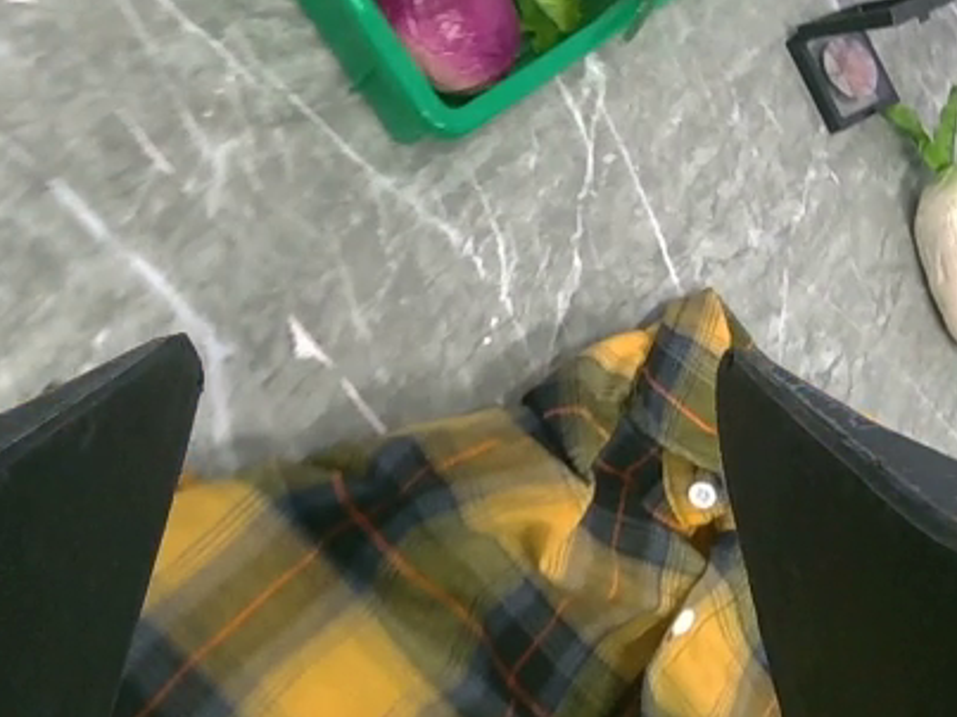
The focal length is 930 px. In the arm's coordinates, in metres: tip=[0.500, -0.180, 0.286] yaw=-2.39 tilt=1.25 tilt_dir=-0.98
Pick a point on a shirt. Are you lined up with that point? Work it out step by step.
Shirt: at (483, 613)
Spot straight below the gripper: (189, 483)
Gap right in the image ≈ 0.125 m
Gap up in the image ≈ -0.050 m
Image right, in the arm's axes = (cos(yaw), sin(yaw)) = (cos(-2.39), sin(-2.39)) = (-0.731, -0.683)
Image up, in the arm's axes = (-sin(yaw), cos(yaw)) = (0.683, -0.731)
Move = gap right × image right + gap up × image up = 0.125 × (-0.731, -0.683) + (-0.050) × (0.683, -0.731) = (-0.126, -0.049) m
Goal = tip + move = (0.500, -0.180) + (-0.126, -0.049) = (0.374, -0.229) m
Length of the move = √((-0.126)² + (-0.049)²) = 0.135 m
Lined up (within 0.02 m)? 0.135 ≥ 0.02, so no
